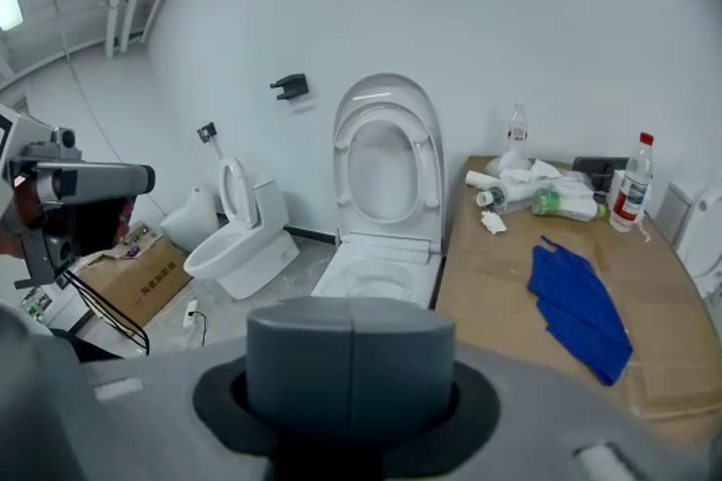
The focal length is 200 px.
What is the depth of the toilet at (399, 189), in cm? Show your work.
Physical size ≈ 36.2 cm
Edge pixels: (334, 182), (442, 195)
Apparent size = √((442 − 334)² + (195 − 182)²) = 109 px
Distance from the camera = focal length × physical size ÷ apparent size = 200 × 36.2 ÷ 109 = 66.4 cm
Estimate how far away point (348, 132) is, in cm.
60.0
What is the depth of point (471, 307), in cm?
25.0
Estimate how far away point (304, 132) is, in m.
1.088
